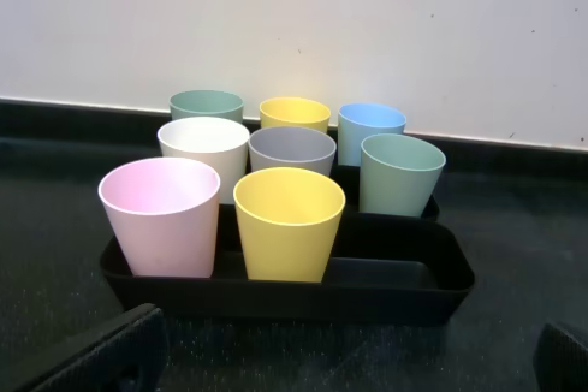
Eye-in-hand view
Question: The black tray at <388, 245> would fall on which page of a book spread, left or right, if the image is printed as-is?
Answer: Right.

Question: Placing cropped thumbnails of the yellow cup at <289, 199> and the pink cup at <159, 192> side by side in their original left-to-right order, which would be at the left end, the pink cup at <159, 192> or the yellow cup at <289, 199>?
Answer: The pink cup.

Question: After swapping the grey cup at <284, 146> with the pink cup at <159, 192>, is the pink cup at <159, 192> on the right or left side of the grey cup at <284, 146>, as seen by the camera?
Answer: Right.

